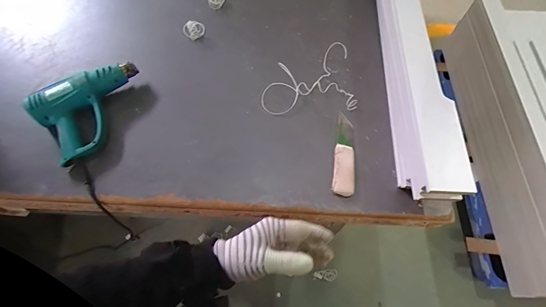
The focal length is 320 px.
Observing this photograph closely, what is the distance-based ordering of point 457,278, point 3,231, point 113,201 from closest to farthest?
point 113,201
point 3,231
point 457,278

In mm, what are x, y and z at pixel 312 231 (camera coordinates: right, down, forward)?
(51, 100, 406)

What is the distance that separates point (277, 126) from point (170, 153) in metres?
0.25

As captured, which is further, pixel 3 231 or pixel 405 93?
pixel 3 231

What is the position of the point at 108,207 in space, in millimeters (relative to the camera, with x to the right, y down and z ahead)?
(-346, 114, 668)

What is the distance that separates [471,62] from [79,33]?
1.79 m

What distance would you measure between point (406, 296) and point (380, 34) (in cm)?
110.2

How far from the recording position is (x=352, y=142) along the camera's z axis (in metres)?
0.72

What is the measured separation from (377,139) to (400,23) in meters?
0.27

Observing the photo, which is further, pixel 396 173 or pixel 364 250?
pixel 364 250

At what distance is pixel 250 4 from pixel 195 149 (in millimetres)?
467

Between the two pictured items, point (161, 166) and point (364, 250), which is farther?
point (364, 250)

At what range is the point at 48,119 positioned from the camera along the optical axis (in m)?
0.65

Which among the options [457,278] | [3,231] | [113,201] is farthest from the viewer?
[457,278]

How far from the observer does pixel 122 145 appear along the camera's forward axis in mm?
687

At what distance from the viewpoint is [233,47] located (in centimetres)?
85.5

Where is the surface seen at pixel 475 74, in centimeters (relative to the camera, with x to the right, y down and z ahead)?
(107.6, -42.1, 168.6)

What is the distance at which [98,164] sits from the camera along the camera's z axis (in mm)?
665

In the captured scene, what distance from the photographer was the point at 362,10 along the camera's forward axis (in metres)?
0.91

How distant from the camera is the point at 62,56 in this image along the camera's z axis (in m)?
0.74

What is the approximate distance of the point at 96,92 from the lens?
69.1 centimetres

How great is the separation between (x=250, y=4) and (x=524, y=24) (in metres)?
1.26

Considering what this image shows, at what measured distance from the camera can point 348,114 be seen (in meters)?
0.75
